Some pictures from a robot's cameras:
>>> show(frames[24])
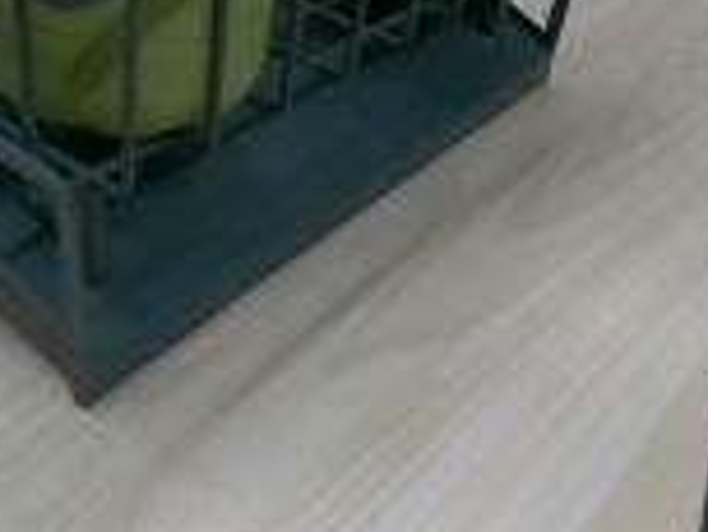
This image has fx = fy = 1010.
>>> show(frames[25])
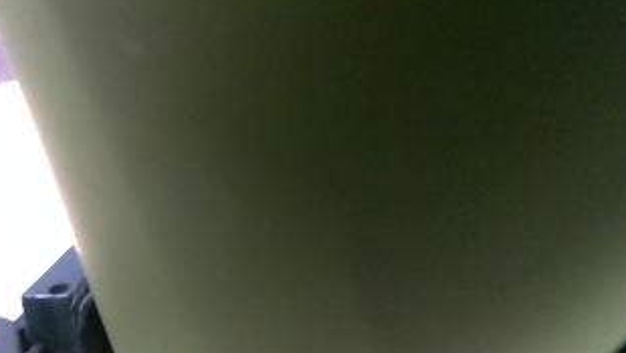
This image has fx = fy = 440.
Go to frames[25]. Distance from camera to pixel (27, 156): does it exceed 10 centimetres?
Yes

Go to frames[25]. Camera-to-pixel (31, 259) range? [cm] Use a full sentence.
The photo places pixel (31, 259) at a depth of 21.0 centimetres.

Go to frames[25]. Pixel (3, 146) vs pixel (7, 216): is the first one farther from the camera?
Yes

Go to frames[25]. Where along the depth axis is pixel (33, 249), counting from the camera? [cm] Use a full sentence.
The distance from the camera to pixel (33, 249) is 21.5 centimetres.

